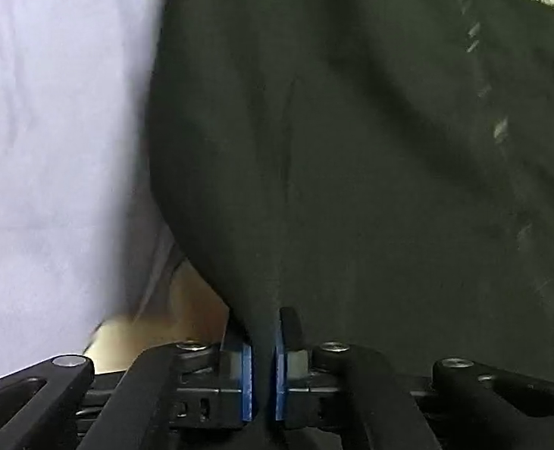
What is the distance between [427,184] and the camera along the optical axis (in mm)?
339

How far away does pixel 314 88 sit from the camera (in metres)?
0.336

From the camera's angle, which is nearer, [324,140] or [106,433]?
[106,433]

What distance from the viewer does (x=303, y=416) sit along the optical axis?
0.338 ft

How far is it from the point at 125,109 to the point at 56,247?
0.283ft

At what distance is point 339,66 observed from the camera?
35.1 centimetres

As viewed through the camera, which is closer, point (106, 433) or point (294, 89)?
point (106, 433)

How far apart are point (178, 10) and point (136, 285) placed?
143mm

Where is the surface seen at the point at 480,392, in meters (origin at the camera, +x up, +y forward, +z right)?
(-0.028, 0.087, 0.034)

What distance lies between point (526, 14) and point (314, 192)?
1.093 feet

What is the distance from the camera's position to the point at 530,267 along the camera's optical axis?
0.348 metres

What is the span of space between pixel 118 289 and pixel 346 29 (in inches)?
9.12

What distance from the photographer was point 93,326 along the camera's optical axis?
0.784ft

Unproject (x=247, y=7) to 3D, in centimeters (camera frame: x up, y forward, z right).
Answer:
(13.2, 32.6, -1.8)

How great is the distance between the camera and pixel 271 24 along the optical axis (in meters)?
0.338

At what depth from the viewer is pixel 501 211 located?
0.355m

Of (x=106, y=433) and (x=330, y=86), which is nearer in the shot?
(x=106, y=433)

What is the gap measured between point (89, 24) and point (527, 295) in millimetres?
318

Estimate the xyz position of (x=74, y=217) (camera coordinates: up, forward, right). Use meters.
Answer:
(0.003, 0.256, -0.096)

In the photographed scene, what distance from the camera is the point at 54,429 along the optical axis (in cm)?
7.7

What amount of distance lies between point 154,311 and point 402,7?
0.946 ft
